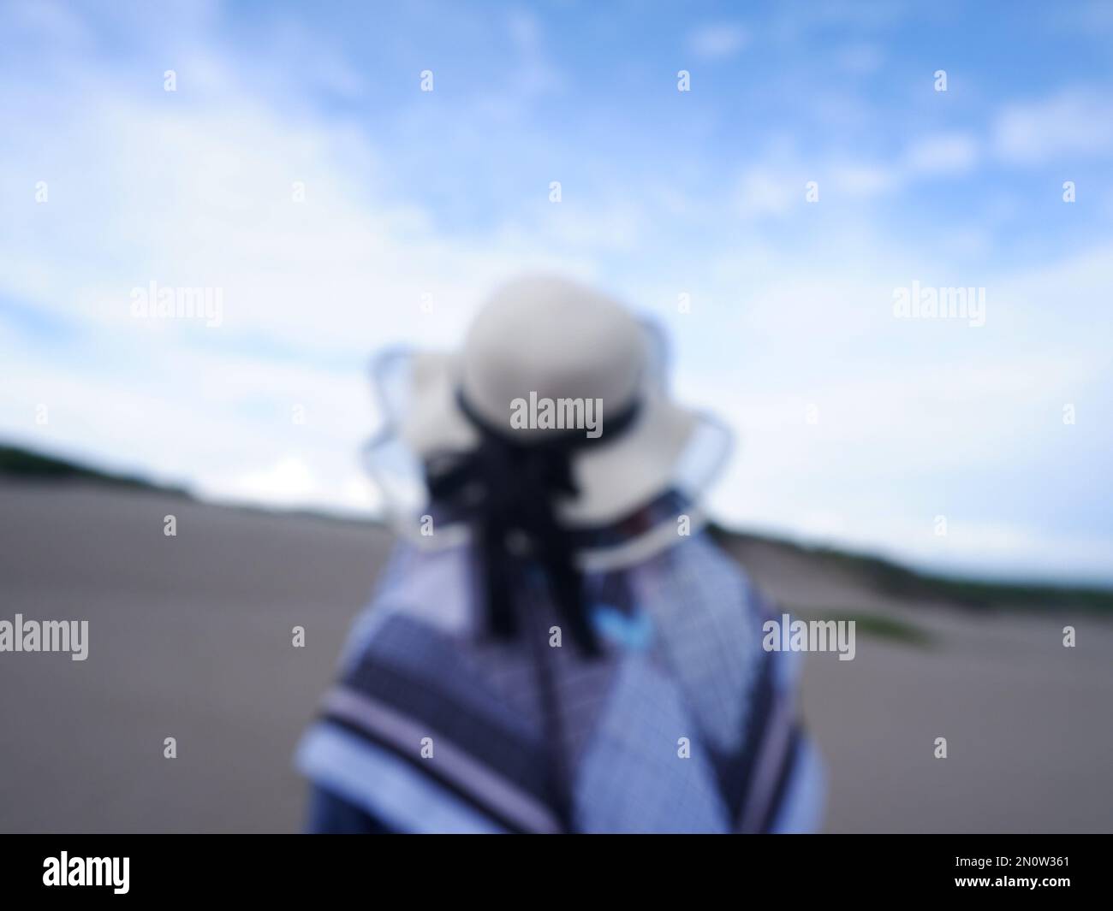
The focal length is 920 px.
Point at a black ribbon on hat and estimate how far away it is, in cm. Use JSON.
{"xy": [521, 513], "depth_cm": 88.1}
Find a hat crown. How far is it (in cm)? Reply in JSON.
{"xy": [551, 348], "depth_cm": 90.3}
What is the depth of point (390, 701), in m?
0.880
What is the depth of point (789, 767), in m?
0.978
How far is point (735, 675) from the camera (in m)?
0.941
